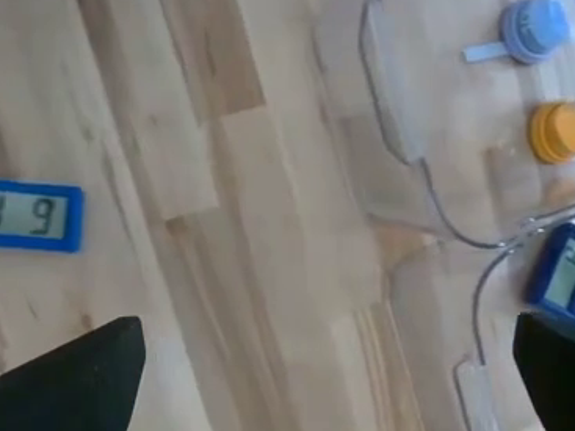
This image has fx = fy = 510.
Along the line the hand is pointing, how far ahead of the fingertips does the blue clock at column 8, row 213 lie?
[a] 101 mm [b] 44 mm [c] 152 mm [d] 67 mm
c
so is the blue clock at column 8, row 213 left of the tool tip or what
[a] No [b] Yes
b
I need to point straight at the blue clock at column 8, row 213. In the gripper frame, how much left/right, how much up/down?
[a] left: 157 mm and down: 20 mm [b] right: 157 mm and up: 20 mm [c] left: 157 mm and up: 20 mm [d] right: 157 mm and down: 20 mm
a
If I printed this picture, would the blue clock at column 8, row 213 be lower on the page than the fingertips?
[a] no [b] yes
a
